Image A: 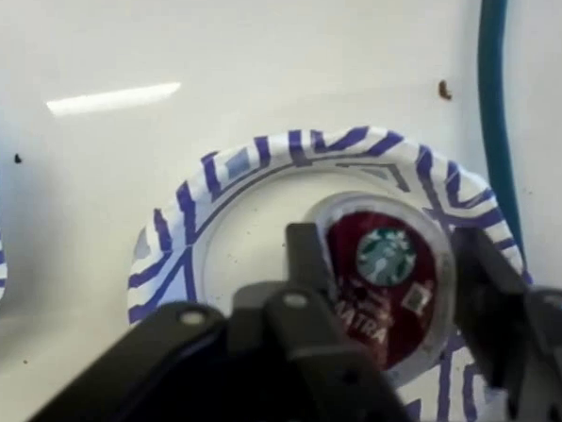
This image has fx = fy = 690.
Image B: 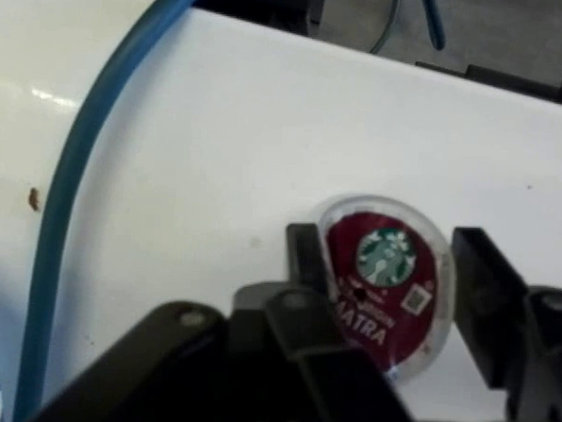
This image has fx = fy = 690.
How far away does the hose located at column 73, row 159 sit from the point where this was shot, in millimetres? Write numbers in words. two hundred ten millimetres
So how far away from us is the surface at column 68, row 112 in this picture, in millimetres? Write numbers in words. two hundred twenty-three millimetres
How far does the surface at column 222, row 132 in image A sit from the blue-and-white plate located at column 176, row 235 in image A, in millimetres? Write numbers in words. forty-seven millimetres
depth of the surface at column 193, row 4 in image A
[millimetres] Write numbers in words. two hundred fifty-six millimetres
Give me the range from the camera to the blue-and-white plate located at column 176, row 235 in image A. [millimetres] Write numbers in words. two hundred fifty-five millimetres
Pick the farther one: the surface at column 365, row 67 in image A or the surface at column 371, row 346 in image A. the surface at column 365, row 67 in image A
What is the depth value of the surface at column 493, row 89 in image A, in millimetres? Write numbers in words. two hundred forty-six millimetres
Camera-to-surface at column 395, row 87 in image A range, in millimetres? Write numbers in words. two hundred sixty-four millimetres
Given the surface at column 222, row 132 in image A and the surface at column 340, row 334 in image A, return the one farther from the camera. the surface at column 222, row 132 in image A
